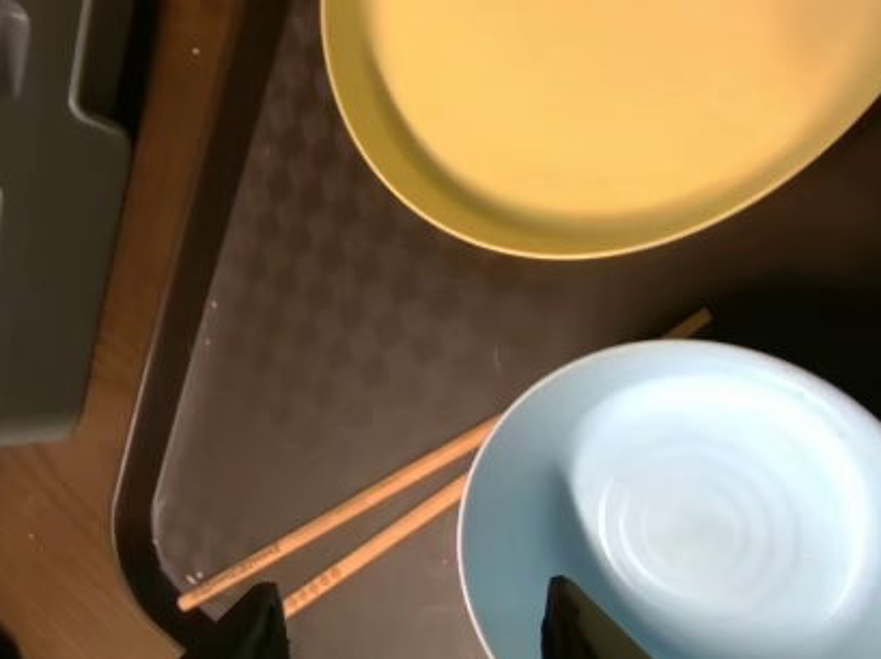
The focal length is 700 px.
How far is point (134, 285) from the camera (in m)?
0.338
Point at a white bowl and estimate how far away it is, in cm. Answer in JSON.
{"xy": [692, 483], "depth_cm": 21.4}
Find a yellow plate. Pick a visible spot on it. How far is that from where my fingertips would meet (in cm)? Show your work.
Where the fingertips would meet: at (399, 641), depth ≈ 9.5 cm
Yellow plate: at (582, 125), depth ≈ 22.4 cm
Forward = object depth − fingertip depth = 22.4 − 9.5 = 12.9 cm
Right of the fingertips ≈ 5.9 cm
Down from the fingertips ≈ -11.8 cm
Straight-line distance = √(forward² + right² + down²) = √(12.9² + 5.9² + (-11.8)²) = 18.5 cm
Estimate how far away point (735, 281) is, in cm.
20.7
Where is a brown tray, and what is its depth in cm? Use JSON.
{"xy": [356, 332], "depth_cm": 27.5}
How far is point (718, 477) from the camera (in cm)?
21.0
